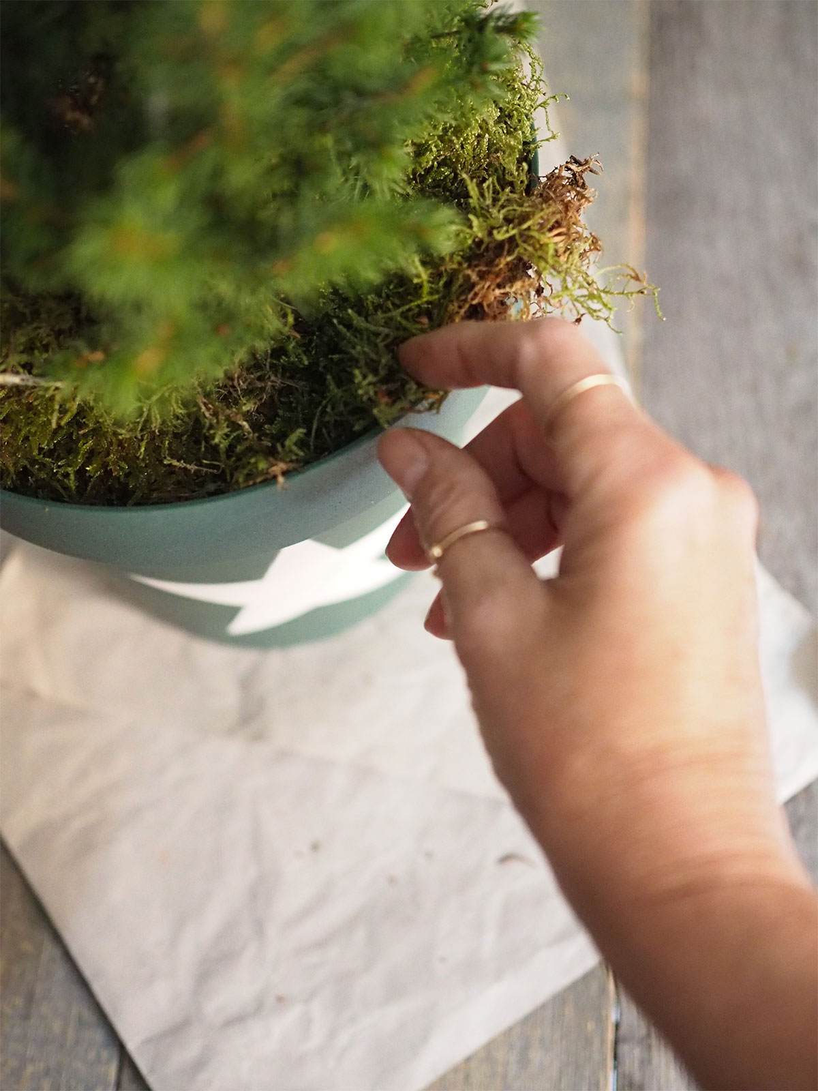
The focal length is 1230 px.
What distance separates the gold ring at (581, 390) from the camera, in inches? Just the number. 11.0
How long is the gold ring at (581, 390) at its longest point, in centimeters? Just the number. 1.9
